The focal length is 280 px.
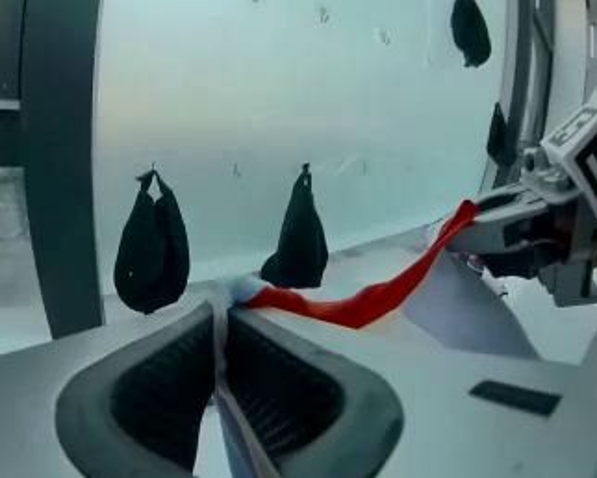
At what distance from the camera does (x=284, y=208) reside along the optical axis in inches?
22.65

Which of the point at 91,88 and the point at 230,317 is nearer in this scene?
the point at 230,317

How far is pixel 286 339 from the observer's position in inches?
3.57

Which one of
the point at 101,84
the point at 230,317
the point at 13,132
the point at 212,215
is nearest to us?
the point at 230,317

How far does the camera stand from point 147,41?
275mm

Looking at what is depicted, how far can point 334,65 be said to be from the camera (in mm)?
491

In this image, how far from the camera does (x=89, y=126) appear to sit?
0.212 meters

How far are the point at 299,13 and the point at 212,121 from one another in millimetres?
253

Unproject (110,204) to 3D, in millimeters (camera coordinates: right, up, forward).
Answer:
(-274, 41, 347)

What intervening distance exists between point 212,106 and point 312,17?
0.258m

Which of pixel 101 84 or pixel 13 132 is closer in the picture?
pixel 13 132

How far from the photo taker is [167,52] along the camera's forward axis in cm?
30.0

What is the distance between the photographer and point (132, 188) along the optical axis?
360mm

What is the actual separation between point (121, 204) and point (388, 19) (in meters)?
0.682

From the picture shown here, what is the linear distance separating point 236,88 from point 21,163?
0.329 m

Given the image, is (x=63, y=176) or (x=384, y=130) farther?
(x=384, y=130)

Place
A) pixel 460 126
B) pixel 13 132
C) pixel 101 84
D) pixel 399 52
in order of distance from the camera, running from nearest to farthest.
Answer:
1. pixel 13 132
2. pixel 101 84
3. pixel 399 52
4. pixel 460 126

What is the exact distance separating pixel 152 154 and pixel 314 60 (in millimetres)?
342

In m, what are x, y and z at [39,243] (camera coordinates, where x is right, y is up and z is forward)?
(-0.282, -0.021, 0.230)

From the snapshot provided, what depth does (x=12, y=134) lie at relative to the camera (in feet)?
0.583

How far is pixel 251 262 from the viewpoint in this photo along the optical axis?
1.943ft

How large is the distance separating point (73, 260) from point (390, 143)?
0.724 meters

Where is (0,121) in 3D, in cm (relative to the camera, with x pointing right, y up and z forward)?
(-30.4, 10.9, 16.4)
